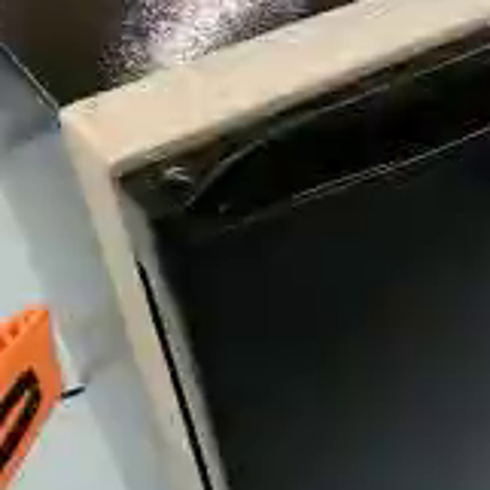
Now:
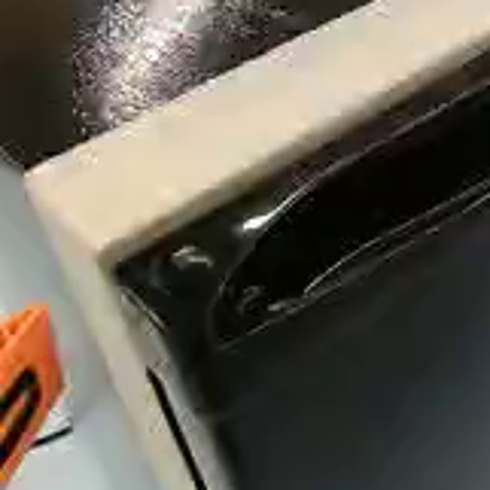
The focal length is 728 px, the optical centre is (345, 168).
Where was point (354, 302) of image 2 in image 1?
[302, 229]
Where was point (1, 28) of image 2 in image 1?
[51, 1]
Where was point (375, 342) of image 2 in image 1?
[320, 266]
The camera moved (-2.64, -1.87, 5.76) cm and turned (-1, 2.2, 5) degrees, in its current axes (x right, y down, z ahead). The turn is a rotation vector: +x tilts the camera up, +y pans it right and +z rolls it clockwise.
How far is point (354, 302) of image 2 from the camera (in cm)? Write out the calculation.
Match in image 1: (302, 229)
Lens distortion: small
Without the rotation = (302, 229) rotated by (1, -2.2, -5) degrees = (279, 221)
Disparity in y = 221 - 302 = -81 px
Pixels from centre = 221 - 168 = 53 px
Depth = (focal length × move down - pixels from centre × move ahead) / disparity = (728 × (-1.87) - 53 × 5.76) / (-81) = (-1361.36 - 305.28) / (-81) = -1666.64 / (-81) = 20.6 cm
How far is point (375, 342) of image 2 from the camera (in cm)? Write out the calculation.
Match in image 1: (320, 266)
Lens distortion: small
Without the rotation = (320, 266) rotated by (1, -2.2, -5) degrees = (300, 256)
Disparity in y = 256 - 342 = -86 px
Pixels from centre = 256 - 168 = 88 px
Depth = (focal length × move down - pixels from centre × move ahead) / disparity = (728 × (-1.87) - 88 × 5.76) / (-86) = (-1361.36 - 506.88) / (-86) = -1868.24 / (-86) = 21.7 cm
